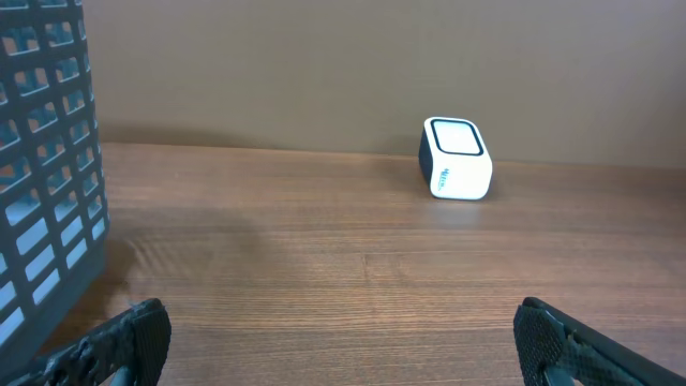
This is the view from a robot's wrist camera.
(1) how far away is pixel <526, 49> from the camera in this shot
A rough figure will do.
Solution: Its depth is about 57 cm.
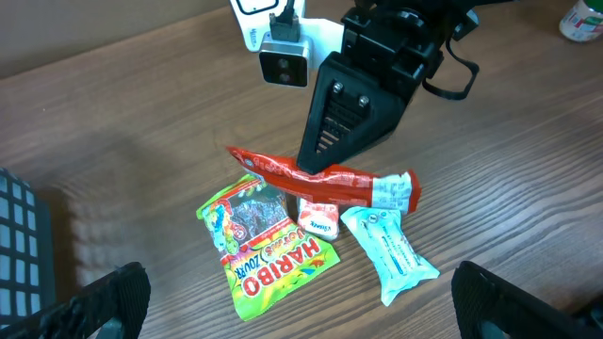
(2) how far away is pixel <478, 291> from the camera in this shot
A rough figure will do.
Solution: Its depth is about 8 cm.
